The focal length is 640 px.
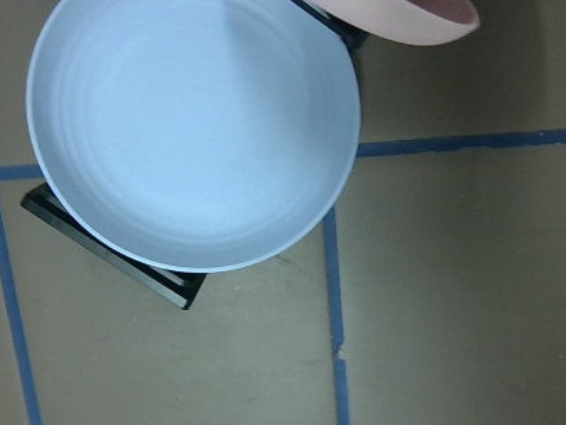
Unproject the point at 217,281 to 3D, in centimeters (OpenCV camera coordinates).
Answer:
(-4.9, 5.2, 48.3)

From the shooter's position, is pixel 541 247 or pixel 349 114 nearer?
pixel 349 114

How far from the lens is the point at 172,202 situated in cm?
43.0

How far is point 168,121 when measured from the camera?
43.2 cm

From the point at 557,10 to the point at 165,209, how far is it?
0.297m

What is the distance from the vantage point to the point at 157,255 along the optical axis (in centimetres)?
39.9

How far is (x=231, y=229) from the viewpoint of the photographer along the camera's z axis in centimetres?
42.4

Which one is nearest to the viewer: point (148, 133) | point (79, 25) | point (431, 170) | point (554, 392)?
point (79, 25)

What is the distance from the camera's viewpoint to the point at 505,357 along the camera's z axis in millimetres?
488

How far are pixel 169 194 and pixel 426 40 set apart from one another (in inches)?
8.15

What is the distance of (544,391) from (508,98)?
23.0 cm

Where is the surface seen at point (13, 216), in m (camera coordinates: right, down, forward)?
(-0.196, 0.003, 0.475)

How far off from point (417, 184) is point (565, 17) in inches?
5.93

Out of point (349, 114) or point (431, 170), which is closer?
point (349, 114)

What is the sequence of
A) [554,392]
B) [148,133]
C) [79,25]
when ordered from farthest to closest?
[554,392]
[148,133]
[79,25]

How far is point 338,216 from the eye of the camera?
469mm

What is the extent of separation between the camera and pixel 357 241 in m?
0.472

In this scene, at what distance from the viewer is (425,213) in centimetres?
46.5

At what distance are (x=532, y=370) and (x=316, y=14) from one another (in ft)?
1.030

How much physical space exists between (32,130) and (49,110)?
0.062 ft

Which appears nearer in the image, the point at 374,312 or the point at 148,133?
the point at 148,133

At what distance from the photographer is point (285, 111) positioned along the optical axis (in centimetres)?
43.2

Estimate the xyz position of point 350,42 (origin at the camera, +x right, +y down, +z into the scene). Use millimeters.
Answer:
(44, -111, 420)
